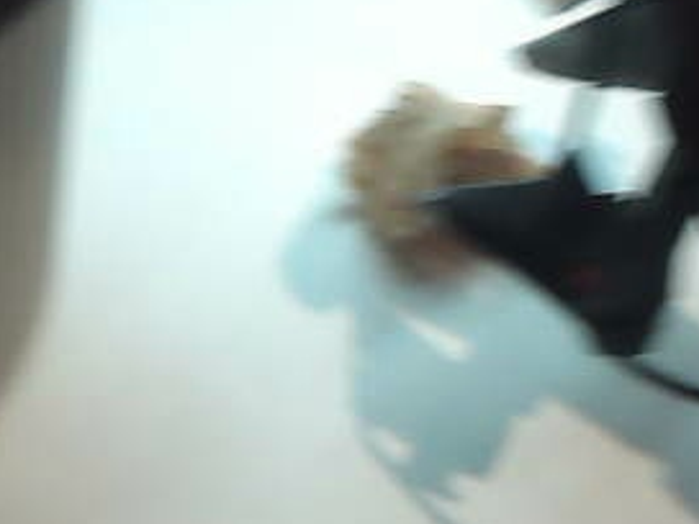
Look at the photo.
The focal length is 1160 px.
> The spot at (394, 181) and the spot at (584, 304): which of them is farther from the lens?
The spot at (394, 181)
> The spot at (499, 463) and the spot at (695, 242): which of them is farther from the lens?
The spot at (695, 242)
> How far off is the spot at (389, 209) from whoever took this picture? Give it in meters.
0.452 metres
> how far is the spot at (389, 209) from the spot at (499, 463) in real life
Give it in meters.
0.105 metres
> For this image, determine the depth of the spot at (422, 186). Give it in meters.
0.440 metres
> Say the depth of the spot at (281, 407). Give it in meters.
0.417 metres
